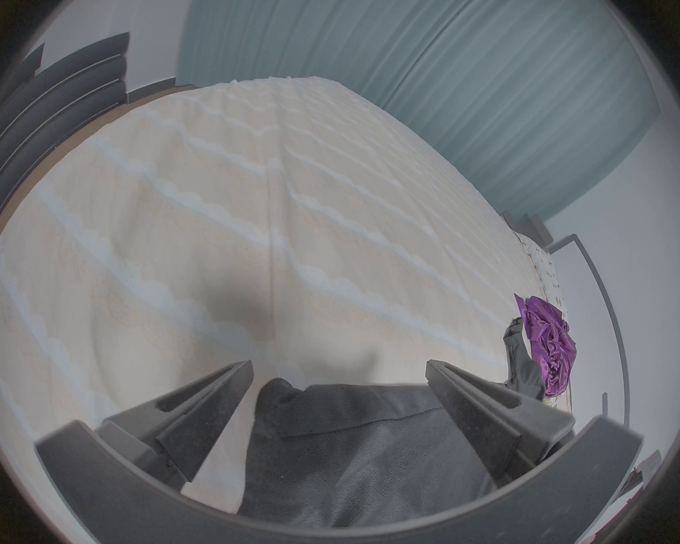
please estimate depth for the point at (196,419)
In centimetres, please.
4.1 centimetres
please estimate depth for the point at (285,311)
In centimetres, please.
12.2 centimetres
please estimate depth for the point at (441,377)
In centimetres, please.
7.5 centimetres
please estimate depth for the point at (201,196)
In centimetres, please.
12.9 centimetres
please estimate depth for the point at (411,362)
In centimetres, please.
15.1 centimetres
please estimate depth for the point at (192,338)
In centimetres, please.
8.8 centimetres
